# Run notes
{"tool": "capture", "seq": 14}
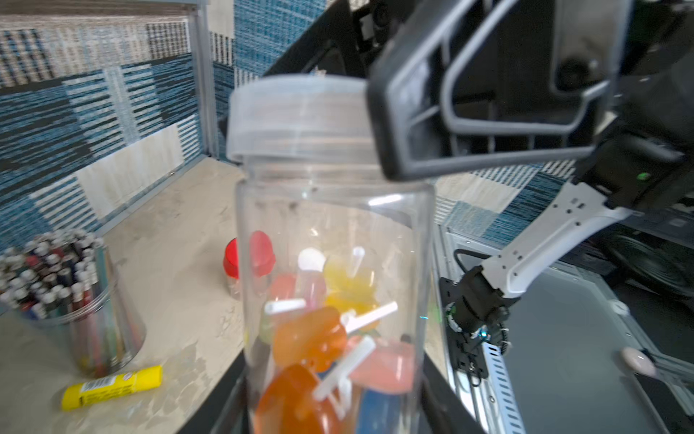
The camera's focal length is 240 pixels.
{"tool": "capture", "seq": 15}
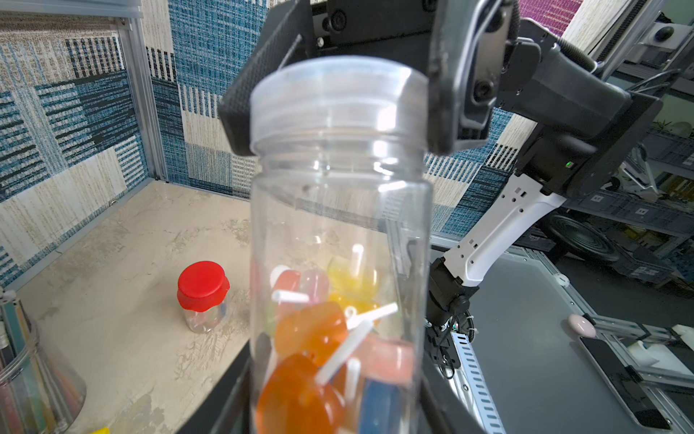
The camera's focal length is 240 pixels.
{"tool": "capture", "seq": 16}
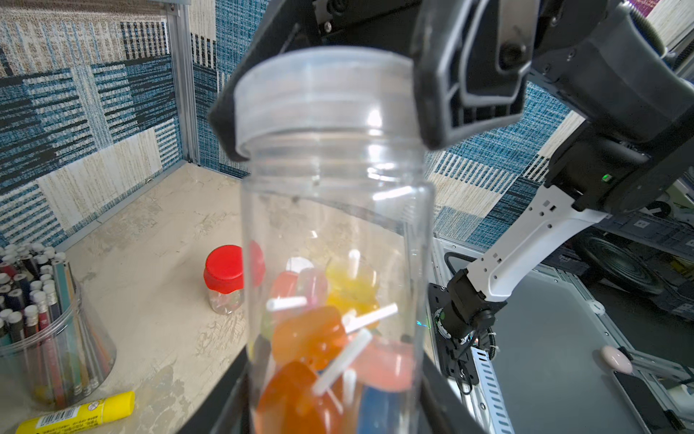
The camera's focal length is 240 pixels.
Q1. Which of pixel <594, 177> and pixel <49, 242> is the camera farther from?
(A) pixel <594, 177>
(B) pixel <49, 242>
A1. (B)

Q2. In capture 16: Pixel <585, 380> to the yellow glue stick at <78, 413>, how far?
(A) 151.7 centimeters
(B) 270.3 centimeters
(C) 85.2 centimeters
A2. (C)

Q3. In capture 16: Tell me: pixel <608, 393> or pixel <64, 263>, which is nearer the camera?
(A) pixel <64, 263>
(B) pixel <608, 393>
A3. (A)

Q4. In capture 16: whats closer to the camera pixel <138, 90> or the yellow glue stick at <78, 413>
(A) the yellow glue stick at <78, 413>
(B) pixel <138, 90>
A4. (A)

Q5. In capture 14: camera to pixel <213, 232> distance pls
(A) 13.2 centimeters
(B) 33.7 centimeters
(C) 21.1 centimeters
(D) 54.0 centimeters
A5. (D)

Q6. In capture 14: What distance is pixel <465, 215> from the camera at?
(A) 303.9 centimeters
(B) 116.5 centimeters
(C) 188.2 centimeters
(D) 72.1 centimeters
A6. (D)

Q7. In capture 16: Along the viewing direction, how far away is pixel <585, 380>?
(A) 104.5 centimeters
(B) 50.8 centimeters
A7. (B)

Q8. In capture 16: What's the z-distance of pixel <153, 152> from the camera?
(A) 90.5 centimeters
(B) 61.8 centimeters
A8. (B)

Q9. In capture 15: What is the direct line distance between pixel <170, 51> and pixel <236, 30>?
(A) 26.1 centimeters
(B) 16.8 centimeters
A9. (B)

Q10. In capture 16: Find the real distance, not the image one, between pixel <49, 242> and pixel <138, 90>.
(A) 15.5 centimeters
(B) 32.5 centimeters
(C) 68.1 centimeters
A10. (B)

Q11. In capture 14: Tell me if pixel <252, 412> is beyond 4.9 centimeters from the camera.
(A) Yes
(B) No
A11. (A)

